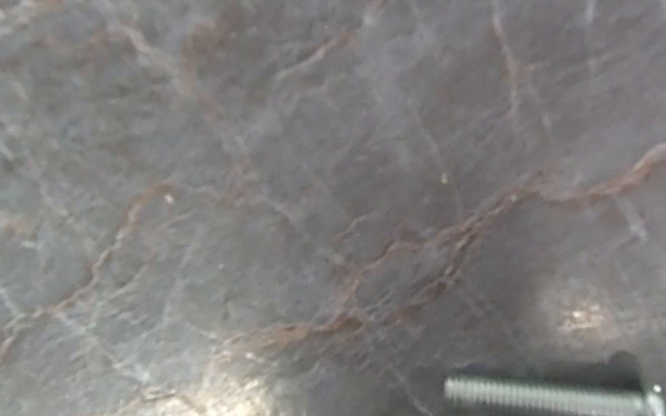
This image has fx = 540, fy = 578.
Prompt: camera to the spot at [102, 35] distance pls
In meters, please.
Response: 0.083 meters

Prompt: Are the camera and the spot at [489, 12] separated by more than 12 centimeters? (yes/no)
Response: no

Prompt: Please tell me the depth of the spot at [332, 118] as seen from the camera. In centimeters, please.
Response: 8.0 centimeters

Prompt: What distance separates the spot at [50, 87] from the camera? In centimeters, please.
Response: 8.6 centimeters

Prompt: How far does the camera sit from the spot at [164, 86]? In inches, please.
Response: 3.3 inches

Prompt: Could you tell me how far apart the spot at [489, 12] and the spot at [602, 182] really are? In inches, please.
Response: 1.1 inches

